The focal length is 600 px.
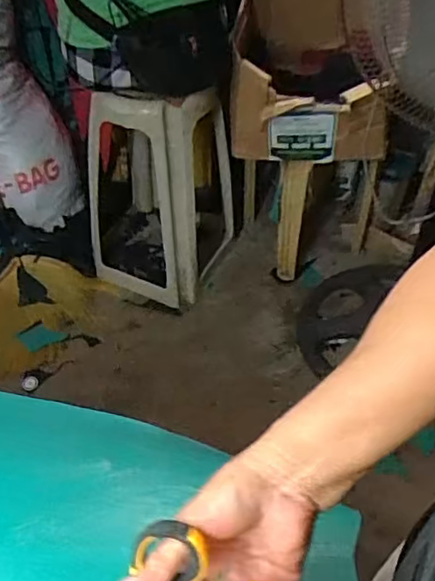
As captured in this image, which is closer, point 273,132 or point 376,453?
point 376,453

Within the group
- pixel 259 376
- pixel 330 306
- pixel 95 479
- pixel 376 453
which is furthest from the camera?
pixel 330 306

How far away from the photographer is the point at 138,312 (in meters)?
1.672

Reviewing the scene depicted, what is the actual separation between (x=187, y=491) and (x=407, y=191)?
1.409 metres

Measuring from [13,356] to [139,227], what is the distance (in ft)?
1.945

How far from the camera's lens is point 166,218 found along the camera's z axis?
1588mm

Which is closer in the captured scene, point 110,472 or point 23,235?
point 110,472

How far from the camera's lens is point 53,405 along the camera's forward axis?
62.3 cm

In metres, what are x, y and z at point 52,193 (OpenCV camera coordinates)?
(-0.500, -0.290, 1.811)

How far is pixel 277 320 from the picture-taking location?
161.0 centimetres

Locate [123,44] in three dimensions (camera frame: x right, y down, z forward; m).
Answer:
(-0.197, -0.503, 1.285)

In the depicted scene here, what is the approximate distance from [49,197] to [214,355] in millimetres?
734

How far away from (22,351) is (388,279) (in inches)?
39.67

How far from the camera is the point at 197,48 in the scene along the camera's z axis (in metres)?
1.256

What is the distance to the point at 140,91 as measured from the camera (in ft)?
4.470

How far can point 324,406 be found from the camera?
0.363 meters

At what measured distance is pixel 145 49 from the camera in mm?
1295

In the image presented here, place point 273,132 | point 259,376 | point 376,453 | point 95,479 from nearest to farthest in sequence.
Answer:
point 376,453 < point 95,479 < point 273,132 < point 259,376

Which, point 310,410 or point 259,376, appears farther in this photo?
point 259,376

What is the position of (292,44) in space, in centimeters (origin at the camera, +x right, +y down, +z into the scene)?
(18.0, -59.7, 156.2)

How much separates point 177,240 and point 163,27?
53.9 centimetres

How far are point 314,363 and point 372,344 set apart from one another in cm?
117.2

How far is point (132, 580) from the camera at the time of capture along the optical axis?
13.07 inches
